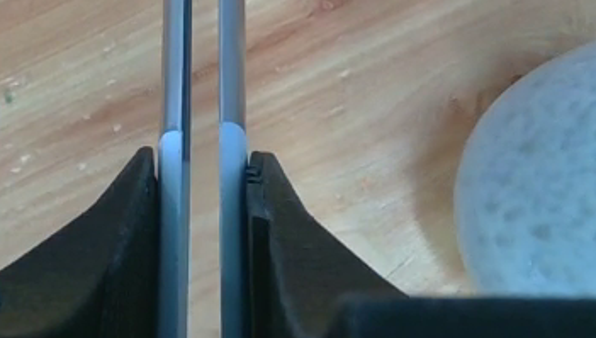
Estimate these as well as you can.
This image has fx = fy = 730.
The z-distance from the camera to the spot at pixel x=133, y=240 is 3.8 inches.
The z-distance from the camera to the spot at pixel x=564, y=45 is 10.2 inches.
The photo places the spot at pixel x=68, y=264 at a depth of 3.5 inches.
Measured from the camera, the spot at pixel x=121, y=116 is 10.3 inches away.
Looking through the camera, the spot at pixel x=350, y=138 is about 10.3 inches away.
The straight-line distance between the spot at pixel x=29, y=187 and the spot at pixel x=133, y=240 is 7.3 inches.
